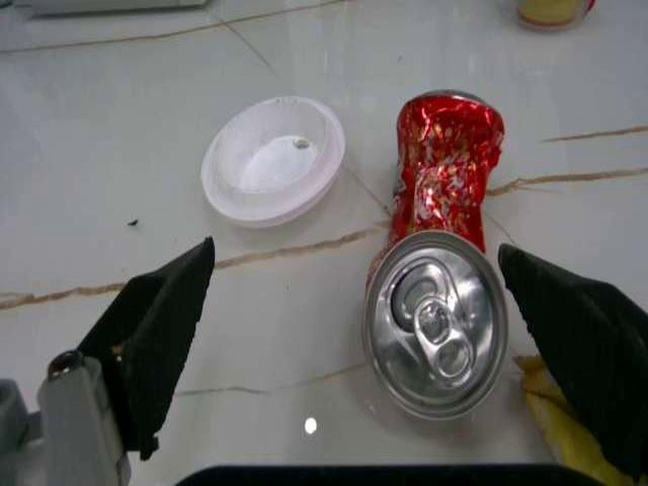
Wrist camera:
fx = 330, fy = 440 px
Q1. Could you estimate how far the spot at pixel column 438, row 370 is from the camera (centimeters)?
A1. 12.6 centimeters, roughly.

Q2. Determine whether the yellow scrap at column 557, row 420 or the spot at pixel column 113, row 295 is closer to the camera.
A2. Closer: the yellow scrap at column 557, row 420

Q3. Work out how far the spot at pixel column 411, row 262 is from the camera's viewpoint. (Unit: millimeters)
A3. 132 millimeters from the camera.

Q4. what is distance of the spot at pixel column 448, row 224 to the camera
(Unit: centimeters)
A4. 15.9 centimeters.

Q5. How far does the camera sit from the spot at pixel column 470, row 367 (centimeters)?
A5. The depth is 12.5 centimeters.

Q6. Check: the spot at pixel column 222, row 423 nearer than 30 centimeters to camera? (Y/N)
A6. Y

